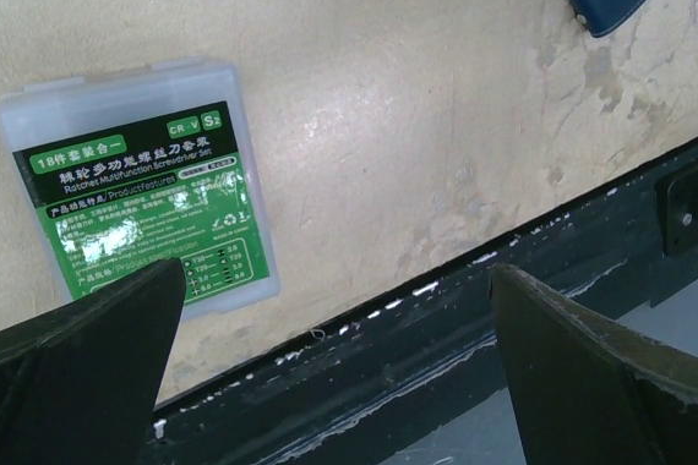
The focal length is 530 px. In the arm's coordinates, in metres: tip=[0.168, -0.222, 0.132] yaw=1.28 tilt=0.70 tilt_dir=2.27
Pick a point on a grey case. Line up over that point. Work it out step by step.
Grey case: at (141, 193)
Going straight down, the gripper lands at: (259, 195)
Offset right in the image ≈ -0.046 m
Offset up in the image ≈ 0.006 m
Image right, in the arm's axes = (cos(yaw), sin(yaw)) = (cos(1.28), sin(1.28)) = (0.287, 0.958)
Image up, in the arm's axes = (-sin(yaw), cos(yaw)) = (-0.958, 0.287)
Move = offset right × image right + offset up × image up = -0.046 × (0.287, 0.958) + 0.006 × (-0.958, 0.287) = (-0.019, -0.042) m
Goal = tip + move = (0.168, -0.222) + (-0.019, -0.042) = (0.149, -0.264) m
Length of the move = √((-0.019)² + (-0.042)²) = 0.046 m
Already lined up (within 0.02 m)? 0.046 ≥ 0.02, so no
